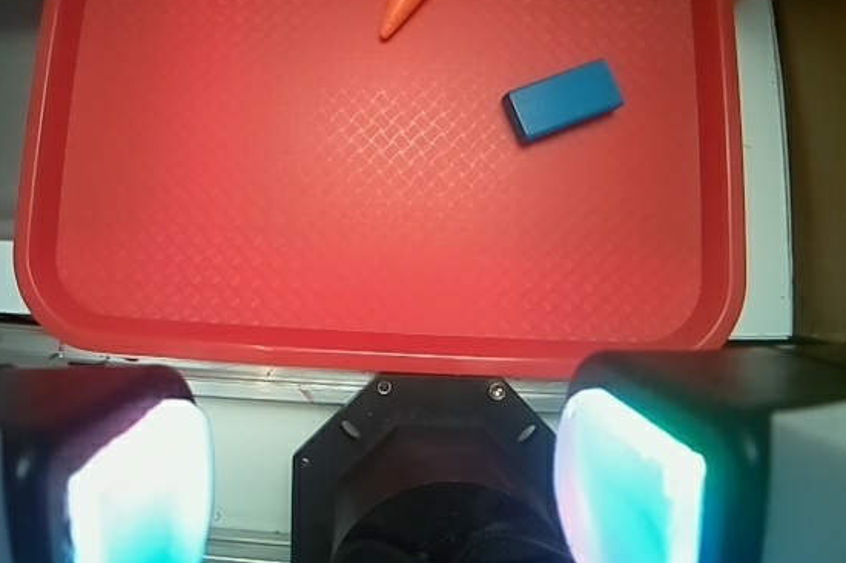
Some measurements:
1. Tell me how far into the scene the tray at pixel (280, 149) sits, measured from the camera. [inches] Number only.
12.4
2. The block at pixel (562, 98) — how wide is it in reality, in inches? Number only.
1.2
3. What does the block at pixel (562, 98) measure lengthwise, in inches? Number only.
2.8
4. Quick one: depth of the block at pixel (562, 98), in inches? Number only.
11.8
